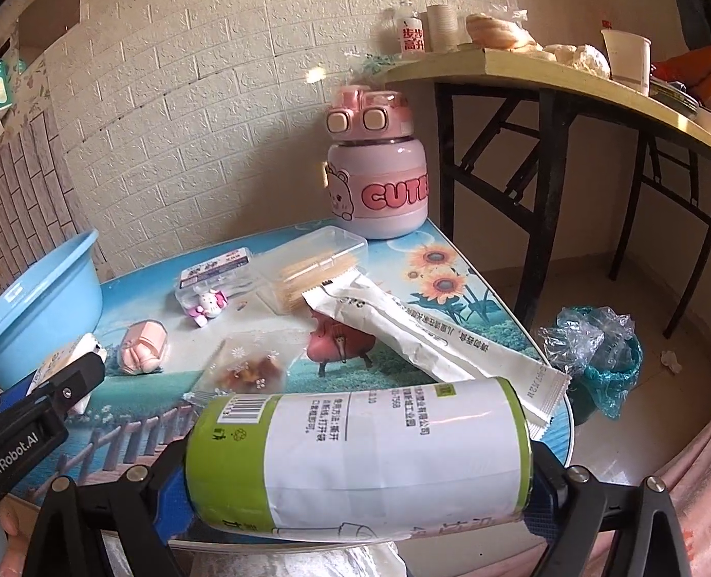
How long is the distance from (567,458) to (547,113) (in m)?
0.39

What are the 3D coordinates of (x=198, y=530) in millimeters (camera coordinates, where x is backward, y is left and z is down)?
(-104, 77, 115)

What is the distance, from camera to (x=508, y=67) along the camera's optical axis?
0.634 feet

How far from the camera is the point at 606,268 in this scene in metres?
1.08

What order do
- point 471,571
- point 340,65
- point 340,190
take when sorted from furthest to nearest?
point 340,65 → point 471,571 → point 340,190

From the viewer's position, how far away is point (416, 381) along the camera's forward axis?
17.0cm

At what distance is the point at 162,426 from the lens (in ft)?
0.52

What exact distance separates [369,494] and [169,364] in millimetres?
205

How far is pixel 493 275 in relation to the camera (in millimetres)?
1059

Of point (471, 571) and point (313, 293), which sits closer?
point (313, 293)

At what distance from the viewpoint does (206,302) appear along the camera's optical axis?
0.791 feet

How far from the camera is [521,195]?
465 mm

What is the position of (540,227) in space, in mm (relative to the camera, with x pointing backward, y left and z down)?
(-398, -269, -96)

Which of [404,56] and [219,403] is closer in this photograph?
[219,403]

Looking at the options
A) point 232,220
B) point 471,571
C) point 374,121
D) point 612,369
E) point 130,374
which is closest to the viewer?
point 130,374

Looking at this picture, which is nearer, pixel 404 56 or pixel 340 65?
pixel 404 56

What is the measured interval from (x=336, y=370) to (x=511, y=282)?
108.2 centimetres

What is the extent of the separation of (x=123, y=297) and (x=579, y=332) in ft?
2.48

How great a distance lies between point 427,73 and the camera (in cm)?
30.4

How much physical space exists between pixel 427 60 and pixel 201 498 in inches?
16.44

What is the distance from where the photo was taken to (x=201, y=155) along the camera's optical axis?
70.4cm

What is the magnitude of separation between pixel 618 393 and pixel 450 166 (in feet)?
2.11

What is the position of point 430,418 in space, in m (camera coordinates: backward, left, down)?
(-0.077, -0.020, 0.034)
